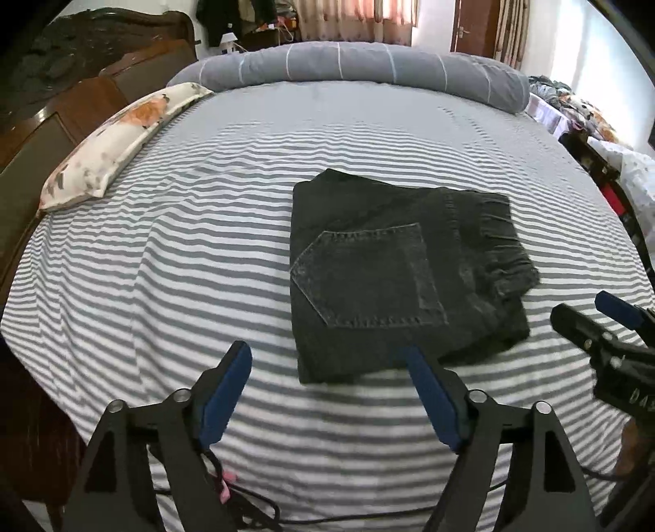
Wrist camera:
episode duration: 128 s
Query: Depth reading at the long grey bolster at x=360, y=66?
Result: About 661mm
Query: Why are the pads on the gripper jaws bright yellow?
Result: They're dark blue, not yellow.
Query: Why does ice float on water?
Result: Ice is less dense than liquid water because water expands when it freezes.
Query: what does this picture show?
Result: A bedroom with a folded dark garment on a striped bed and black robot grippers around it.
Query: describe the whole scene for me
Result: A folded pair of dark denim bottoms lies on a bed with a grey and white striped sheet. There's a patterned pillow on the left by a dark wooden headboard and a long grey bolster across the far side. Black gripper jaws with blue pads come in from the bottom and right, with curtains and a door in the background.
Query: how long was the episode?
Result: 128 s
